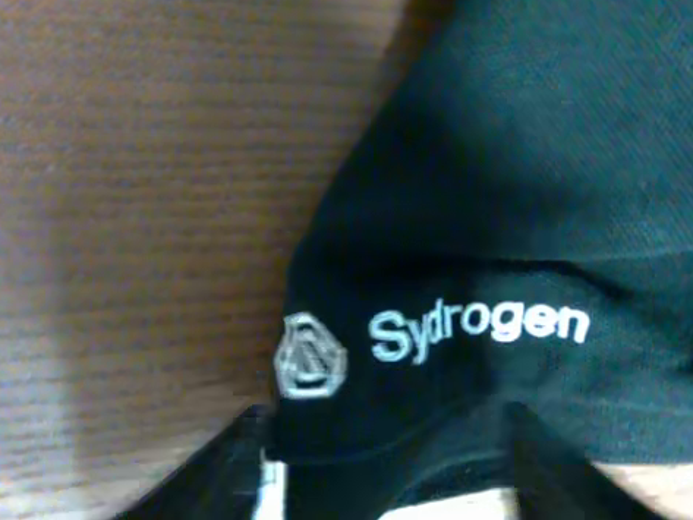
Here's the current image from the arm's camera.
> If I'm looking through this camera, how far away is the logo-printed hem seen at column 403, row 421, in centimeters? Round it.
9 centimeters
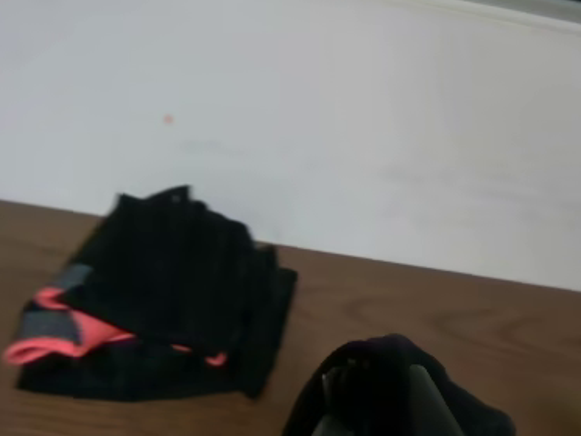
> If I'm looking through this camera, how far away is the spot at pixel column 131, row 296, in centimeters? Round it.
49 centimeters
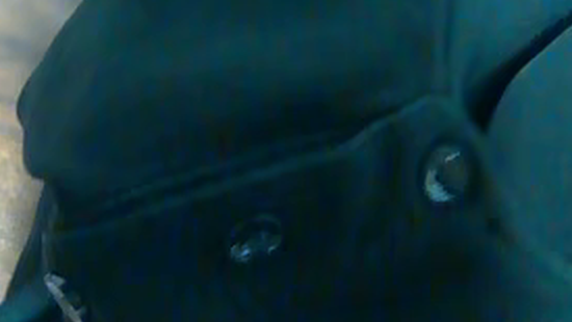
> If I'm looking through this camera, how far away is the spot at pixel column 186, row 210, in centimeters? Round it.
16 centimeters
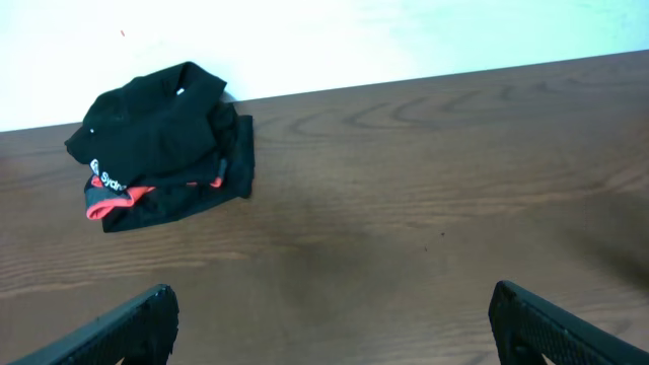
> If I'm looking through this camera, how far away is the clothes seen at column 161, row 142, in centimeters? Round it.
44 centimeters
